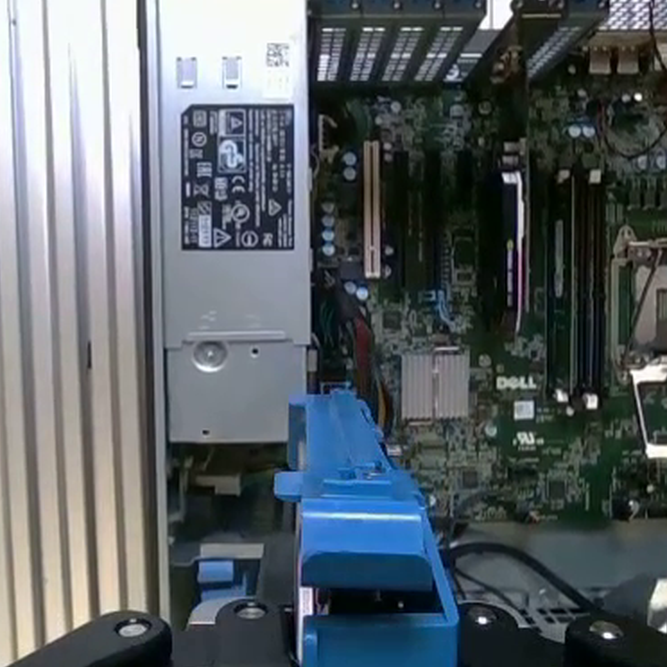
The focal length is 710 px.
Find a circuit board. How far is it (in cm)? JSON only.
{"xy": [501, 285], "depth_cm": 40.1}
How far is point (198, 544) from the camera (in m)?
0.343
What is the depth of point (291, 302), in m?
0.320
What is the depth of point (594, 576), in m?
0.489
